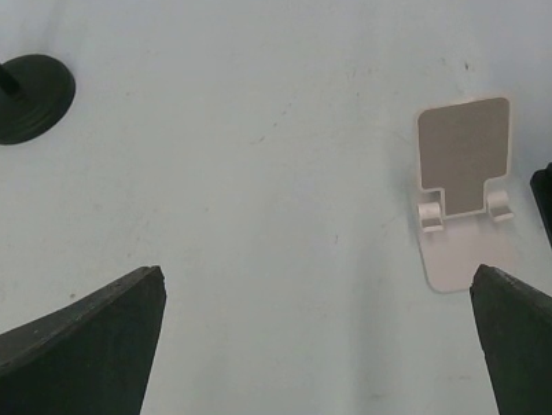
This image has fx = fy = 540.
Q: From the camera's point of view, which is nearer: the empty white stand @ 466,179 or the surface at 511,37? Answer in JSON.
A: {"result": "empty white stand @ 466,179"}
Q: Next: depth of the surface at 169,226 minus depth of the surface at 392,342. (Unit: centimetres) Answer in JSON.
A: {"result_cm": 9.2}
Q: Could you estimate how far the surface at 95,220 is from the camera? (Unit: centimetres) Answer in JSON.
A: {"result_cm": 50.0}
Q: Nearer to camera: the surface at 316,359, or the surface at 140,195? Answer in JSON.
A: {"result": "surface at 316,359"}
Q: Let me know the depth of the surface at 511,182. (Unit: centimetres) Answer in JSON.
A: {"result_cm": 42.9}
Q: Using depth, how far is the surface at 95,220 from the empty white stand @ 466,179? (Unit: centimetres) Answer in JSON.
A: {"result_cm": 32.6}
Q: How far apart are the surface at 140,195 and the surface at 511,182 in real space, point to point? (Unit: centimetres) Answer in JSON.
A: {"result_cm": 32.6}
